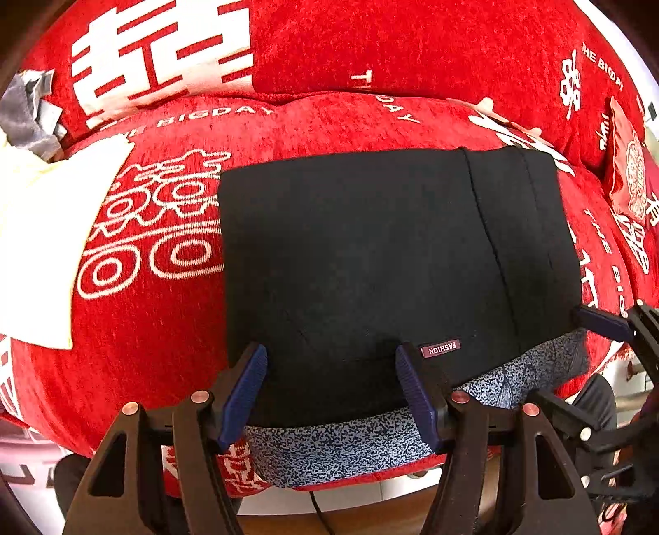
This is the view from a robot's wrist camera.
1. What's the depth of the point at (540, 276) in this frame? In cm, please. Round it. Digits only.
13
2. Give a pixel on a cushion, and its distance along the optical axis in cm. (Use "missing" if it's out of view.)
(144, 329), 15 centimeters
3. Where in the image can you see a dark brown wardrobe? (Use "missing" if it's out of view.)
missing
